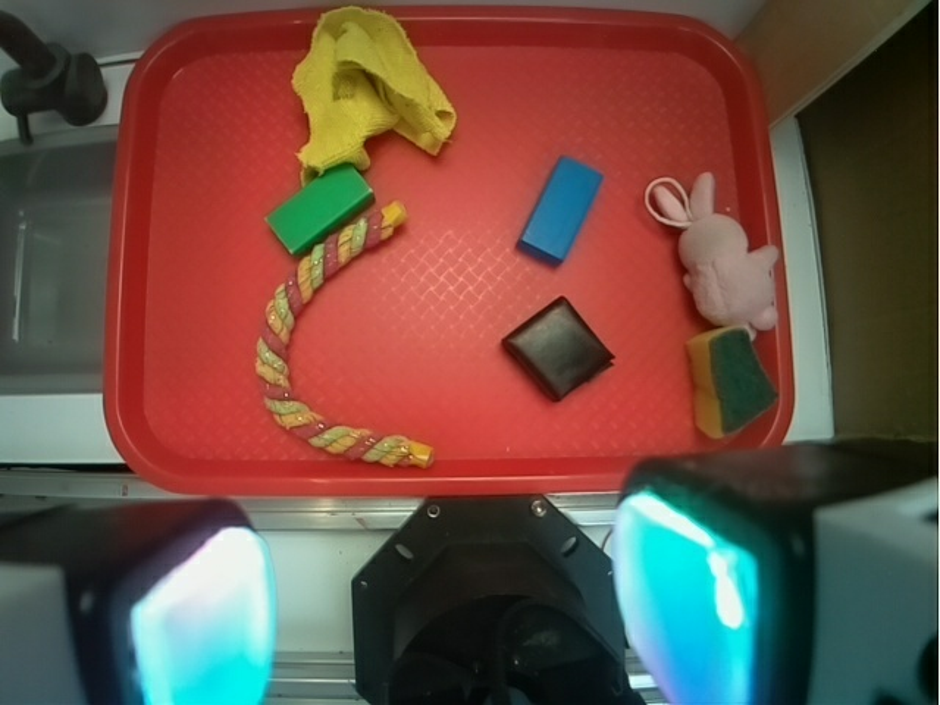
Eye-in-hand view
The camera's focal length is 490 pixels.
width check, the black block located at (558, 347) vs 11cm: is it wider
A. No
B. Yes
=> A. No
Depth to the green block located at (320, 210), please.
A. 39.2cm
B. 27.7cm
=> B. 27.7cm
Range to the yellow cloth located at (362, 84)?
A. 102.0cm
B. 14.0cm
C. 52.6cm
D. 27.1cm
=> D. 27.1cm
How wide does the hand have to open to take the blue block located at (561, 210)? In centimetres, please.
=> 2.9cm.
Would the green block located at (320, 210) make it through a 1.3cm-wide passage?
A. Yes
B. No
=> B. No
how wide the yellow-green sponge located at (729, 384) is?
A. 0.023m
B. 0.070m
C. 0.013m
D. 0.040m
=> D. 0.040m
